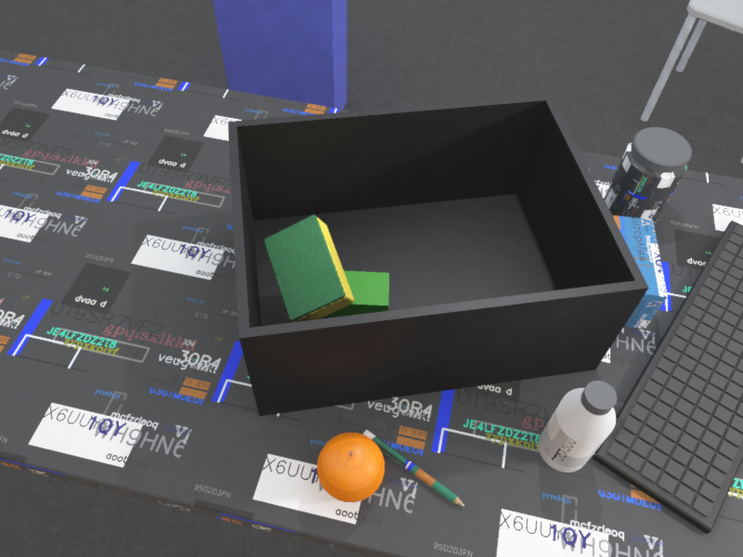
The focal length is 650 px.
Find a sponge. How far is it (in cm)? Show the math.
Location: (308, 270)
Opposite edges: (278, 281), (338, 258)
Size in pixels = sqrt((338 - 278)**2 + (281 - 258)**2) = 64 px
Physical size ~ 7.1 cm
Distance = focal length * physical size / size in pixels = 650 * 7.1 / 64 = 72.1 cm
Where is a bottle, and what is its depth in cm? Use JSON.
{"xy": [579, 426], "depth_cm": 62.6}
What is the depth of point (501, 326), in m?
0.65
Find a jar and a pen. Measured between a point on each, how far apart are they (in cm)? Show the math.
Jar: at (648, 174), depth ~ 80.9 cm
Pen: at (414, 470), depth ~ 68.9 cm
Offset across the image ~ 44.9 cm
Depth offset = 80.9 - 68.9 = 12.0 cm
Total distance = sqrt(offset across the image**2 + depth offset**2) = sqrt(44.9**2 + 12.0**2) = 46.5 cm
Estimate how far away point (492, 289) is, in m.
0.84
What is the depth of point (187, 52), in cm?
260.9
